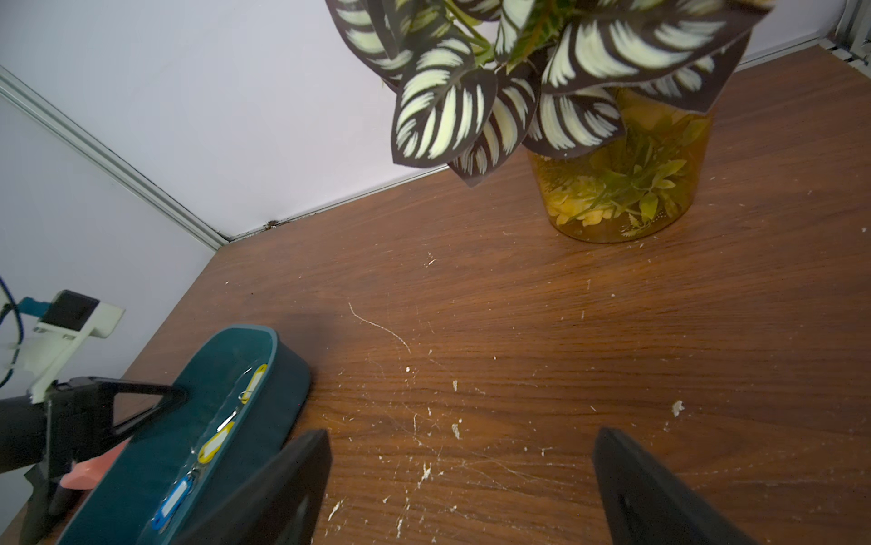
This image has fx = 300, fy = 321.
In the picture, do the jaws of the gripper sit to the left or to the right of the potted plant at 597,80? Answer: left
In camera depth, does carrying the amber translucent pot at 621,191 to the potted plant at 597,80 take it farther from the lens or closer to the lens? Answer: closer
Left or right: in which direction does the amber translucent pot at 621,191 need to move to be horizontally centred, with the camera kept still? Answer: left
